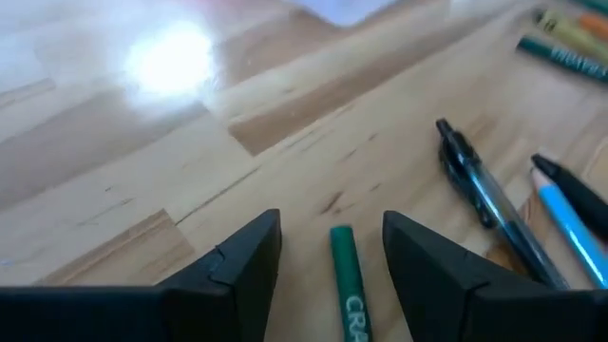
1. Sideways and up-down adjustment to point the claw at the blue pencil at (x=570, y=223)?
Roughly 0.083 metres right and 0.002 metres up.
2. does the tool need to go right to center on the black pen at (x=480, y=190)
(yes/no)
Yes.
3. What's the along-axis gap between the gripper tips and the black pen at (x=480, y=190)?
Approximately 0.006 metres.
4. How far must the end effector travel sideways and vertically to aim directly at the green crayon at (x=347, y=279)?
That's 0.002 metres right and 0.006 metres down.
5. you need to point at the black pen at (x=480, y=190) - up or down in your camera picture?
Head up to aim at the black pen at (x=480, y=190).
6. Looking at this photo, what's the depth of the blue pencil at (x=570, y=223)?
Depth: 0.107 metres.
